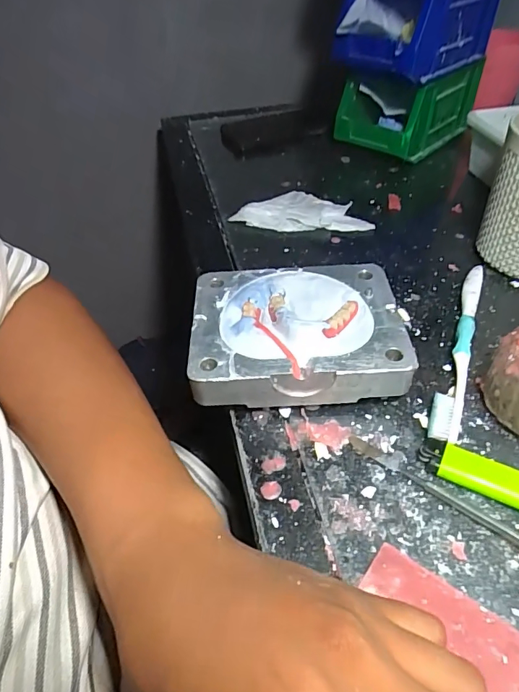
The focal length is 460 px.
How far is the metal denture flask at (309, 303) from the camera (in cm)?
32.1
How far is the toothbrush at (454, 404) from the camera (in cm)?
32.7
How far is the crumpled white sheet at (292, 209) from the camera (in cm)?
47.9
